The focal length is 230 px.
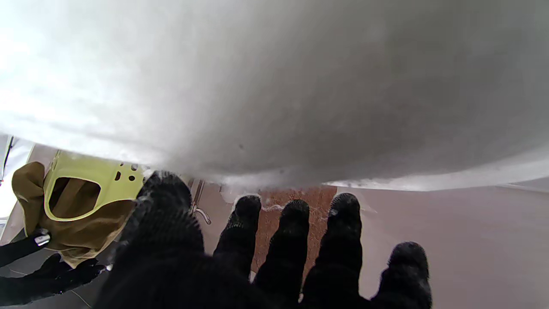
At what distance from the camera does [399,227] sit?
1.282 ft

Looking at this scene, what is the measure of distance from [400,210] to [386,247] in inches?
2.61

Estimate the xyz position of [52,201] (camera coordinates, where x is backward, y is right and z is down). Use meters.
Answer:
(-0.320, -0.300, 0.051)

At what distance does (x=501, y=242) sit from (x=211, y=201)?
52.3 centimetres

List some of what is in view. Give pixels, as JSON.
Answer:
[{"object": "pillow", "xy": [275, 85]}]

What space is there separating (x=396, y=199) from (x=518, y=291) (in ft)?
0.647

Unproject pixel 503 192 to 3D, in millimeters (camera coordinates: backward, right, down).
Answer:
(-356, 361, 44)

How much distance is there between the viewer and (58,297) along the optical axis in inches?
26.04

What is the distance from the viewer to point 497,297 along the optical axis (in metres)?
0.330

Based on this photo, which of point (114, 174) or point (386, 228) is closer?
point (114, 174)

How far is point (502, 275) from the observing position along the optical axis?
13.15 inches

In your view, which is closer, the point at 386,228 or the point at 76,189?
the point at 76,189

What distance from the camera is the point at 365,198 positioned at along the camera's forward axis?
419 mm

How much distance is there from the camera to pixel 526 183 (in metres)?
0.348

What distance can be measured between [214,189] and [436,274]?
0.445 m

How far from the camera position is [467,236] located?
1.177ft

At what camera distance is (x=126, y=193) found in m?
0.326
